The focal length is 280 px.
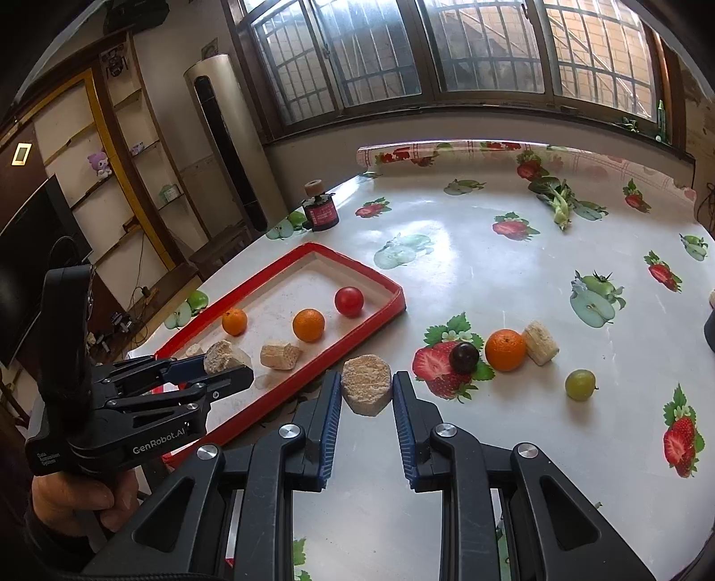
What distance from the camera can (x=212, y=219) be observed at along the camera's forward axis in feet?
6.21

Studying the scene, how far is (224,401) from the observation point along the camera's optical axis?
0.25 m

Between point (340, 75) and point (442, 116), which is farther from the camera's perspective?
point (340, 75)

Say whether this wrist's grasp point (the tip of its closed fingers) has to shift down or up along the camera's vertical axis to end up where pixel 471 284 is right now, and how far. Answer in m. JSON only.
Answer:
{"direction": "up", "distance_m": 0.063}

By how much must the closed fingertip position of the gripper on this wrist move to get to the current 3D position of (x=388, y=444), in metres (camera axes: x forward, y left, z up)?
(0.067, -0.017, -0.070)

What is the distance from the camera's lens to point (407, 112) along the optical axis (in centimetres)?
116.4

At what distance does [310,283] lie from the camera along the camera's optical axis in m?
0.38

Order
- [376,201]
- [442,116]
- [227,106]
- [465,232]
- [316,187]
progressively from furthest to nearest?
[227,106]
[442,116]
[376,201]
[316,187]
[465,232]

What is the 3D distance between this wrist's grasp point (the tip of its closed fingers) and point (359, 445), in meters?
0.10

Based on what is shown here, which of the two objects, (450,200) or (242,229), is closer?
(450,200)

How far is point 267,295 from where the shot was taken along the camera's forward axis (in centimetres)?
38.3

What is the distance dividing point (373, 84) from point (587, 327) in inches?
71.80

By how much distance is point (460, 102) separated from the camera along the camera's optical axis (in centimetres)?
104.1

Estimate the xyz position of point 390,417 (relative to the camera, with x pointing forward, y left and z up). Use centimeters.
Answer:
(21.3, -2.1, -9.0)

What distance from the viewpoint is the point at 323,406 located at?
9.1 centimetres

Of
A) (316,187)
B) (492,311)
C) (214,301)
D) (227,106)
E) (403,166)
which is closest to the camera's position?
(492,311)

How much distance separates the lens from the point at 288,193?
212.3cm

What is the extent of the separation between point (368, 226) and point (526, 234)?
0.26 metres

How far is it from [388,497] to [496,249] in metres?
0.32

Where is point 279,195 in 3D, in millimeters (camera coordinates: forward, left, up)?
(1986, 683, 898)

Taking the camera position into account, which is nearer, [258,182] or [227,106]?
[227,106]

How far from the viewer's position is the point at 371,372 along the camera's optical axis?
0.383ft

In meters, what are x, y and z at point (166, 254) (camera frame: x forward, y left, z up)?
(1.680, 1.526, 0.410)

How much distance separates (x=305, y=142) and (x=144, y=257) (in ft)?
4.88

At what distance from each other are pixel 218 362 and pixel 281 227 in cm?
39.3

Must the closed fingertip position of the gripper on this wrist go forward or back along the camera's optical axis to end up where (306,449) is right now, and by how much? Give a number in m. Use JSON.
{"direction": "back", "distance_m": 0.058}

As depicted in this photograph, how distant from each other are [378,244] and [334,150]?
153.2 cm
